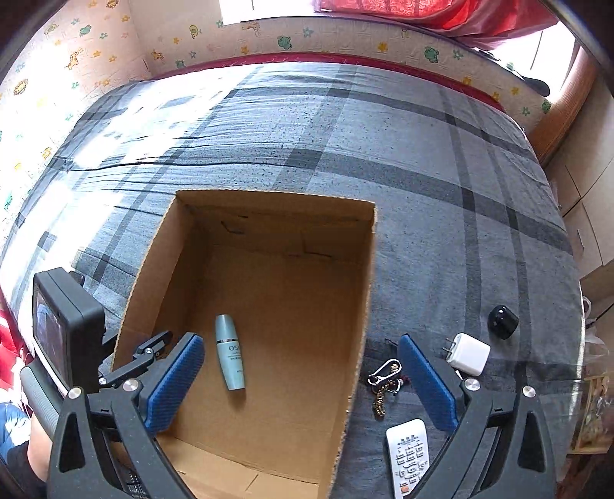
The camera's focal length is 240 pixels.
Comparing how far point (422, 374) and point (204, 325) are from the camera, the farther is point (204, 325).
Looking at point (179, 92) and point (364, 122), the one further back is point (179, 92).
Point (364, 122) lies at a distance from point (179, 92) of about sixty-eight centimetres.
